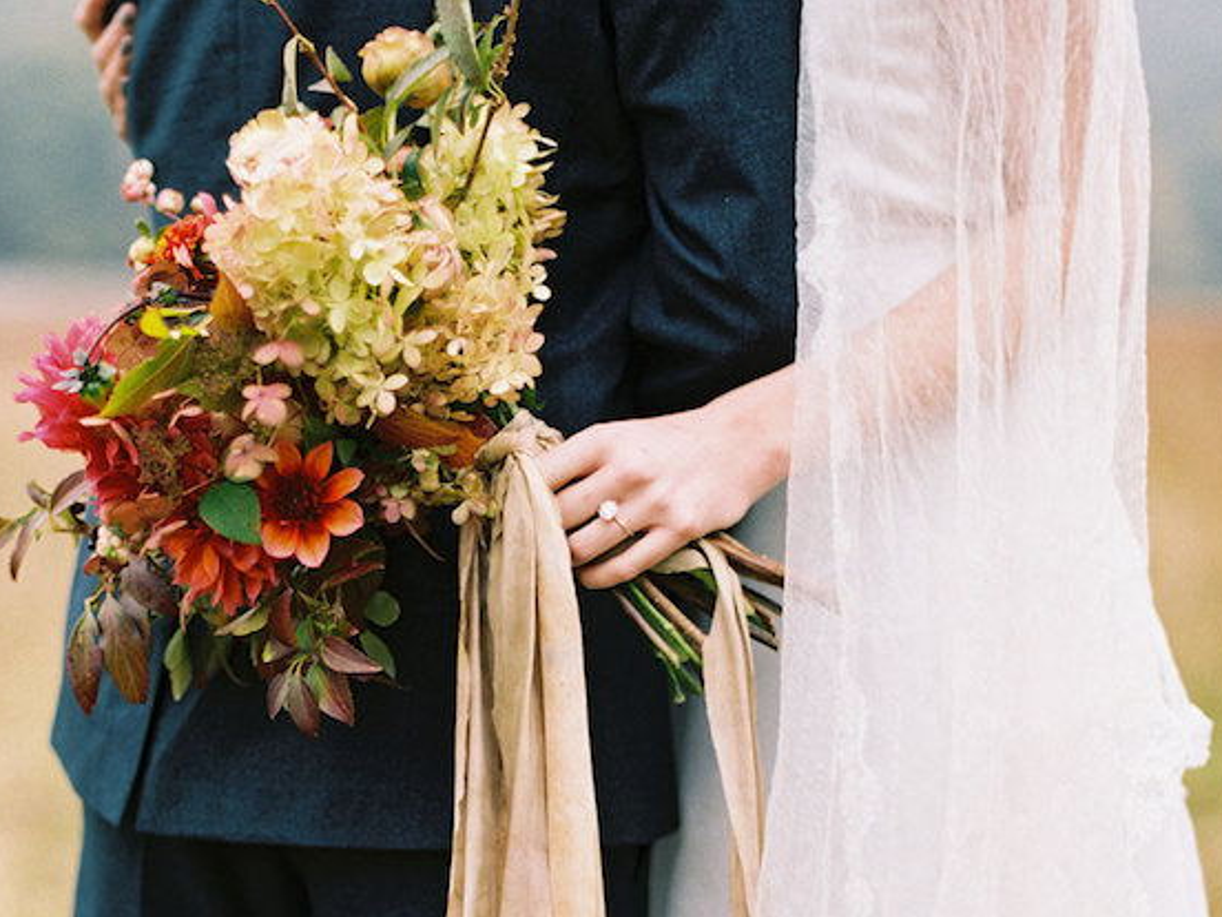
**Question:** Could you tell me whether the yellow flower cluster seen at (390,260) would fit into a gap 1.3 feet wide?
Options: No | Yes
**Answer:** Yes

**Question:** Give me the depth of the yellow flower cluster seen at (390,260).
Options: 1.6 feet | 0.9 feet | 3.1 feet | 5.9 feet
**Answer:** 5.9 feet

